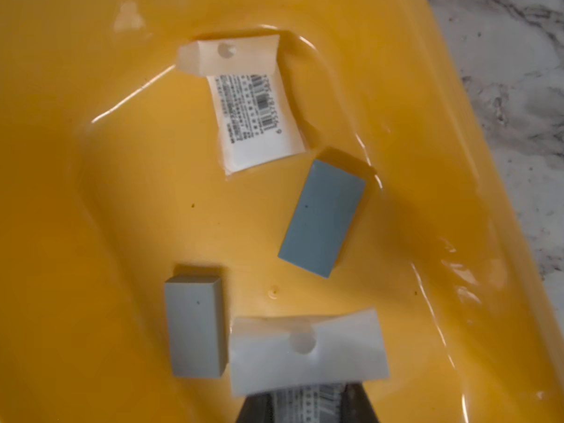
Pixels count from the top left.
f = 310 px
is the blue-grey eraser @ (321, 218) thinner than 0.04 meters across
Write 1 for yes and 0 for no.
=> 1
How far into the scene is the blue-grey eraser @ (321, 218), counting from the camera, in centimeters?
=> 13.8
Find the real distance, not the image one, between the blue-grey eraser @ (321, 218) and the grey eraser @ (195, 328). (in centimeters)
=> 7.8
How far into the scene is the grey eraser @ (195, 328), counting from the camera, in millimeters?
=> 150
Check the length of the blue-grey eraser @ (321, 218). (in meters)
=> 0.044
